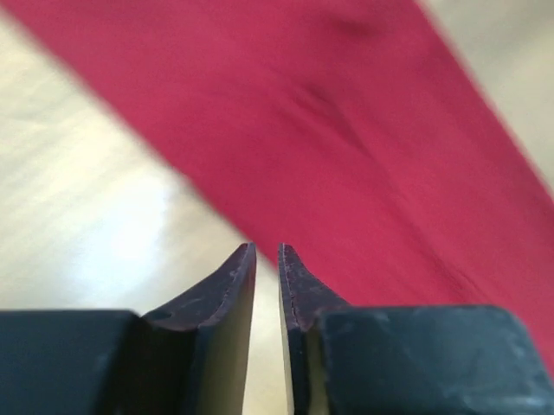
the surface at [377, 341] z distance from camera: 3 cm
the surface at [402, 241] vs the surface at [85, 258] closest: the surface at [85, 258]
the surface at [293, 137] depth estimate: 26 cm
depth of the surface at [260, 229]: 26 cm
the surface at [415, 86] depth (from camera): 29 cm
